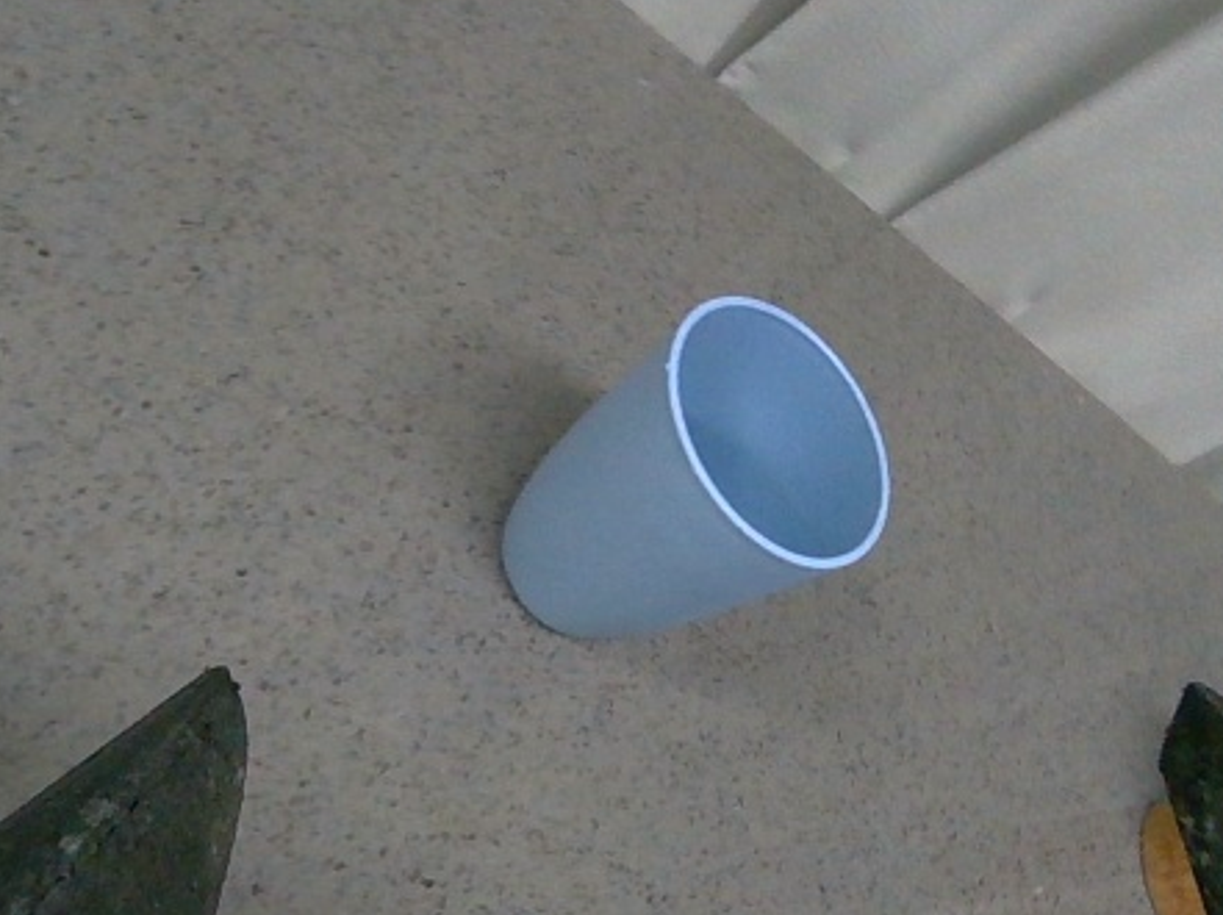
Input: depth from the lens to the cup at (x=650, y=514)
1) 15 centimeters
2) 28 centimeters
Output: 2
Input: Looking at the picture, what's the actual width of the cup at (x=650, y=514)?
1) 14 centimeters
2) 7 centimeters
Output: 2
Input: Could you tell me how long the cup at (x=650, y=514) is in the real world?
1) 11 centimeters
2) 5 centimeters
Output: 1
